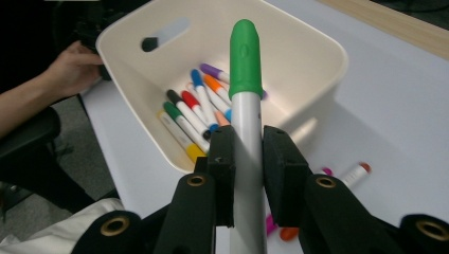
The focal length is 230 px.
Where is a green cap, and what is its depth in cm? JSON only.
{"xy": [245, 73], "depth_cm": 12.0}
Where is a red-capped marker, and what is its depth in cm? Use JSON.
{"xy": [189, 98], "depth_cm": 37.4}
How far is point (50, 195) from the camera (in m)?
0.508
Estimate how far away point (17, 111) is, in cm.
38.4
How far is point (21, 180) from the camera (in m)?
0.445
